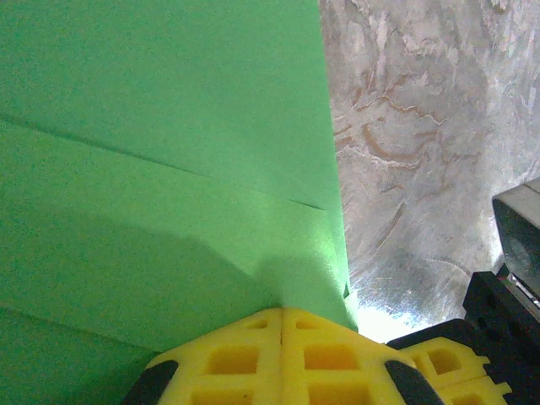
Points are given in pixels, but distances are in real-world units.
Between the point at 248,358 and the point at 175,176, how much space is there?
0.042 meters

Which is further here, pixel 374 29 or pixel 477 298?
pixel 477 298

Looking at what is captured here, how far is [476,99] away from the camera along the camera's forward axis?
0.171 metres

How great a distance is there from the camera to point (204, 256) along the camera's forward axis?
0.226 ft

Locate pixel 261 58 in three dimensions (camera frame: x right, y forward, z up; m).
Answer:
(-0.002, 0.067, 0.029)

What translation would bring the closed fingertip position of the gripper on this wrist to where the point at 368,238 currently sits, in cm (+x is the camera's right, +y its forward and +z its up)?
(3.3, 2.9, 2.2)

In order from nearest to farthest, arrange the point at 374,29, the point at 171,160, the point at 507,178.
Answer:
the point at 171,160, the point at 374,29, the point at 507,178

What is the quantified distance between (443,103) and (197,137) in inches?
4.79

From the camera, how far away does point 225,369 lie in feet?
0.235

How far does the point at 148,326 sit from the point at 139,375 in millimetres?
10

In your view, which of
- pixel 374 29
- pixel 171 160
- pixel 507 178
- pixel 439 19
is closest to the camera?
pixel 171 160

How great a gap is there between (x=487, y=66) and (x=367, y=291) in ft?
0.442

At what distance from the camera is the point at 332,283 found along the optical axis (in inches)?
4.17

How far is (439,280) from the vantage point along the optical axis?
0.208 meters

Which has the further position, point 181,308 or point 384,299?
point 384,299

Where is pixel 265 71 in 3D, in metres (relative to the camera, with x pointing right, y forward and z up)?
(-0.002, 0.068, 0.027)

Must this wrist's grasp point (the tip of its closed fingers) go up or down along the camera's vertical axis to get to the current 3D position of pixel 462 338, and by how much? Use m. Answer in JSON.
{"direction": "down", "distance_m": 0.021}

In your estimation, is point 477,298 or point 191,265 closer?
point 191,265

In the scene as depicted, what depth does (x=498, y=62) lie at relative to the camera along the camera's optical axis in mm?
183

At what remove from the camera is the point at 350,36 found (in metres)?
0.086

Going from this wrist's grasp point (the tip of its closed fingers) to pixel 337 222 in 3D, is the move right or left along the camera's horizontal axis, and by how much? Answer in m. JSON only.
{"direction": "right", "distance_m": 0.018}

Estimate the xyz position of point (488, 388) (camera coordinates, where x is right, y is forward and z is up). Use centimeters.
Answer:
(7.5, 11.5, -6.5)

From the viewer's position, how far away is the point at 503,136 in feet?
0.772

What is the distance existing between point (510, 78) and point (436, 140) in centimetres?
11.6

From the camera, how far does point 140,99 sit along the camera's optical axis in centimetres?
5.4

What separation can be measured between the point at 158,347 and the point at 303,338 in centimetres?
3.0

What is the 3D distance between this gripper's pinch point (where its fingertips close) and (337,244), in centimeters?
3.1
